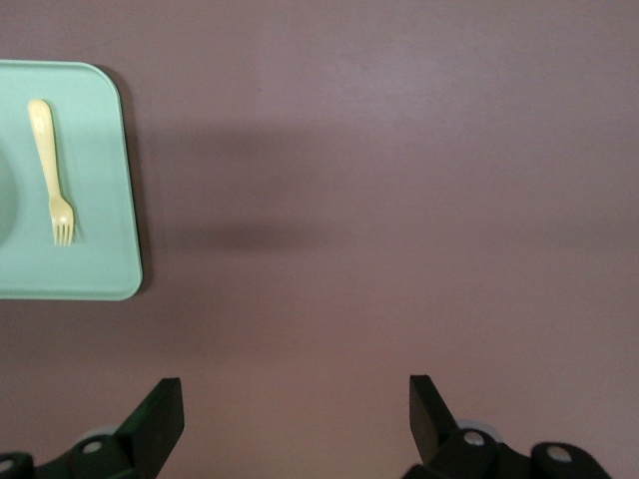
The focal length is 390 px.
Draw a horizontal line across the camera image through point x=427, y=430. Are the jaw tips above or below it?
Above.
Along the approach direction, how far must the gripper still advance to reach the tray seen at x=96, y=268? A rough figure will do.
Approximately 30 cm.
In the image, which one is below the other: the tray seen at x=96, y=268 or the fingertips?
The fingertips.
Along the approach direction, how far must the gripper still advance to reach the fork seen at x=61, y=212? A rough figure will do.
Approximately 29 cm.
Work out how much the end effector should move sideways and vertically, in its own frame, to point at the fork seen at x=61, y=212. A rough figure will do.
Left: 28 cm and up: 6 cm.
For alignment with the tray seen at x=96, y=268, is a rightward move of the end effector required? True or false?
False.
